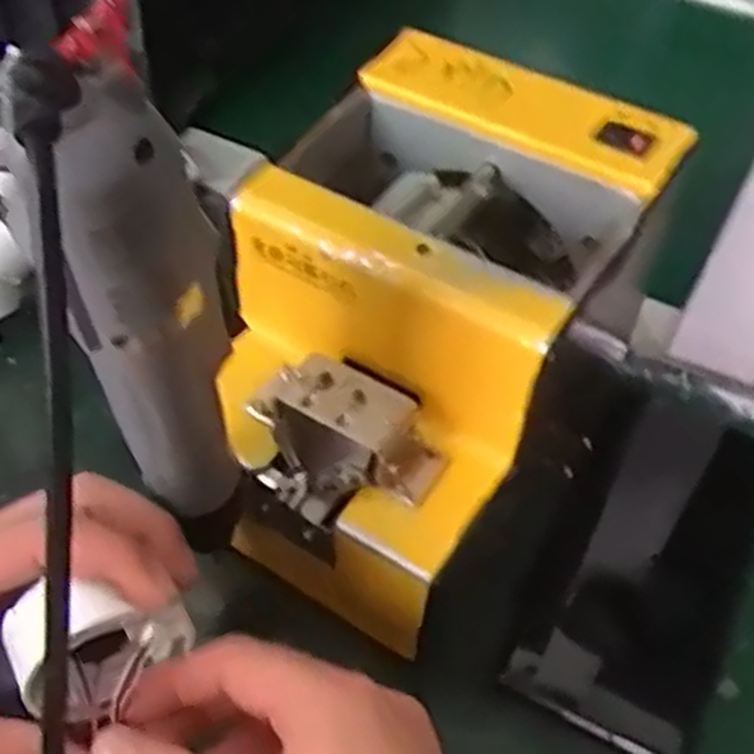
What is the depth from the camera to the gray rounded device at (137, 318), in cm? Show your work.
Edge pixels: (149, 100), (200, 551)
True span parallel to the image plane ≈ 13.2 cm
Apparent span = sqrt((200 - 149)^2 + (551 - 100)^2) = 454 px
Focal length ≈ 970 px
Depth = focal length * true span / apparent span = 970 * 13.2 / 454 = 28.2 cm
